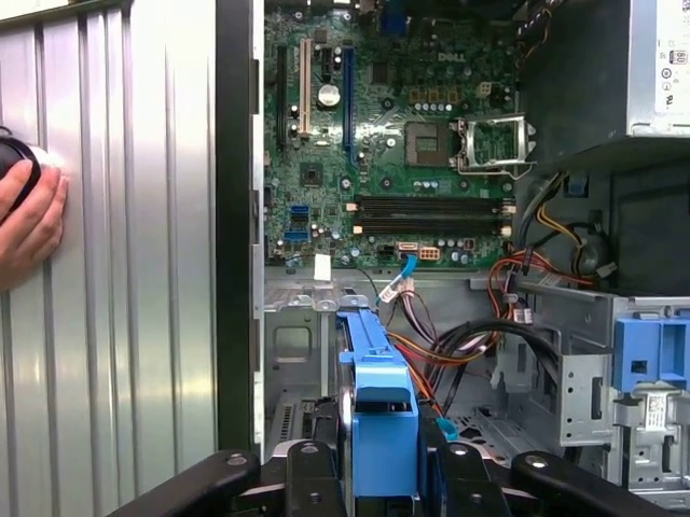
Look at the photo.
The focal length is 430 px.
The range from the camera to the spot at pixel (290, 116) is 39.3cm.
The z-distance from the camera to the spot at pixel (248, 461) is 10.4cm.
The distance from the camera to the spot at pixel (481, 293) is 42.8cm.
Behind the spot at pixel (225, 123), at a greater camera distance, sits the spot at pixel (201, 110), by 16.7cm.
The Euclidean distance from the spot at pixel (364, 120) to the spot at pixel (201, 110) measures 15.8cm.
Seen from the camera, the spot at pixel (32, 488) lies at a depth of 41.0cm.
